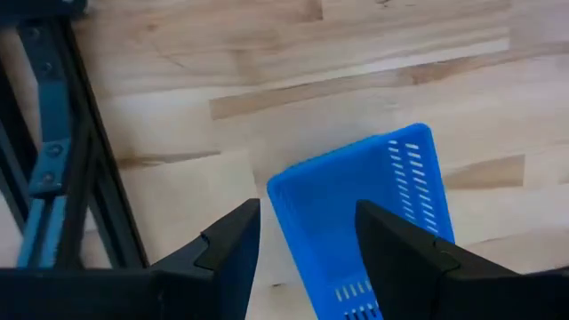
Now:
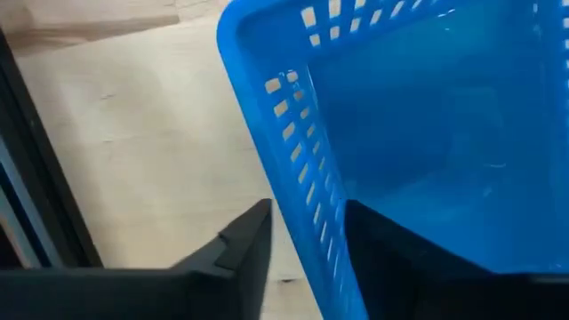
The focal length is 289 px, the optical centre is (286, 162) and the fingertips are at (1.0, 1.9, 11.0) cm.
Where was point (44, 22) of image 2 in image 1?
[141, 154]
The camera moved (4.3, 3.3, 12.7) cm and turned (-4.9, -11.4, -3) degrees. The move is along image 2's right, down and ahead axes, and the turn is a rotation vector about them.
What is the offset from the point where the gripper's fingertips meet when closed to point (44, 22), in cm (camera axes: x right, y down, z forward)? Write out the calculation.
Same point in image 1: (141, 154)
Lens distortion: small
Corrected for the turn = (141, 154) rotated by (4.9, 11.4, 3) degrees = (208, 125)
Shift in x = 208 - 44 = 164 px
Pixels from centre = 208 - 286 = -78 px
Depth = (focal length · move right - pixels from centre · move ahead) / shift = (289 · 4.3 - (-78) · 12.7) / 164 = (1242.7 - (-990.6)) / 164 = 2233.3 / 164 = 13.6 cm
Right of the camera ≈ -11.6 cm
Down from the camera ≈ -6.7 cm
Offset = (right, down, depth) - fingertips = (-11.6, -6.7, 13.6) - (1.0, 1.9, 11.0) = (-12.6, -8.6, 2.6) cm
Between the fingers? no
